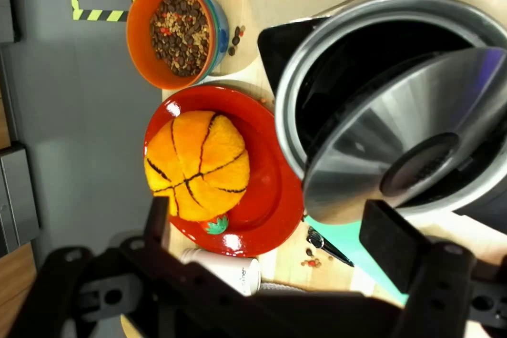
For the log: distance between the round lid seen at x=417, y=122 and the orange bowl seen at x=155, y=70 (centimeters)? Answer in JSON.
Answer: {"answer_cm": 36.7}
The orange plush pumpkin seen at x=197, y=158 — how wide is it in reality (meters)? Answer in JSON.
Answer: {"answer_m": 0.134}
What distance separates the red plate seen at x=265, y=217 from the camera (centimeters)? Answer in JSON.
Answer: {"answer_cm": 49.7}
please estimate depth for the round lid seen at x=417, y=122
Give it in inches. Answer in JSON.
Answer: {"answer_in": 5.3}
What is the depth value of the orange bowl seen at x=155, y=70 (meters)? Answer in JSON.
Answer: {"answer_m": 0.454}
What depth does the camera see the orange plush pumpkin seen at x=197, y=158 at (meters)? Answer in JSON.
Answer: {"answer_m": 0.413}
